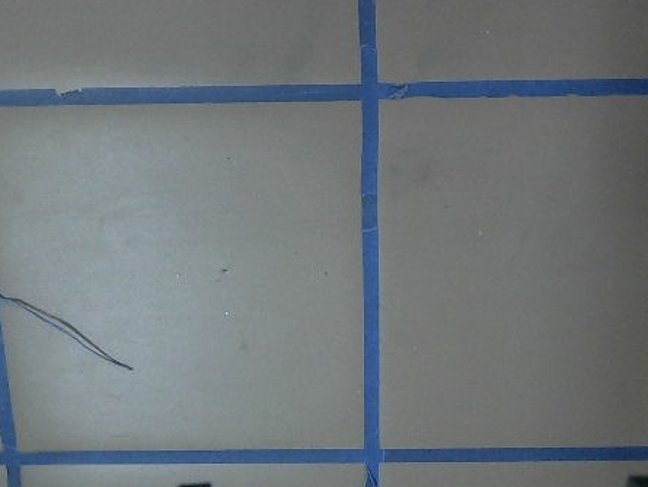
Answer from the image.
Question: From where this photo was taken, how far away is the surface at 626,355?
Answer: 43.1 cm

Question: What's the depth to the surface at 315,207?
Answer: 42.7 cm

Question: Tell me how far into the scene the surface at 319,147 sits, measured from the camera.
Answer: 42.0 cm

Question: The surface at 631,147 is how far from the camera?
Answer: 40.6 cm

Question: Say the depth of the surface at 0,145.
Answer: 43.3 cm

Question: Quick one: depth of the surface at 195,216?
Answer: 43.4 cm

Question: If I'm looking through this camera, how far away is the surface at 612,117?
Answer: 40.4 cm

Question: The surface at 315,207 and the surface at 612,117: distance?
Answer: 19.0 cm

